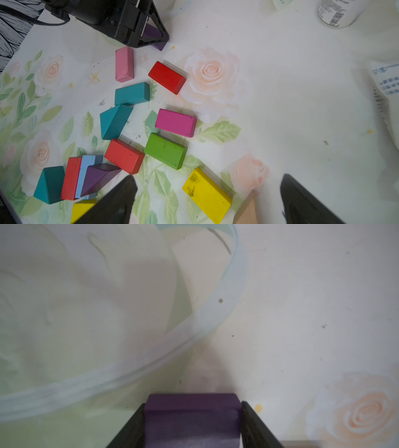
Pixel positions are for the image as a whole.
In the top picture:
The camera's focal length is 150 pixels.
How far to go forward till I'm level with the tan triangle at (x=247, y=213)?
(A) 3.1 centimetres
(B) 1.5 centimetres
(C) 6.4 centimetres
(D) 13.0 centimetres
A
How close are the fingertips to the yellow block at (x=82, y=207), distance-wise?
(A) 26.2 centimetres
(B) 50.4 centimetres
A
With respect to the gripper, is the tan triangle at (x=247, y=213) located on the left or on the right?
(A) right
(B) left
A
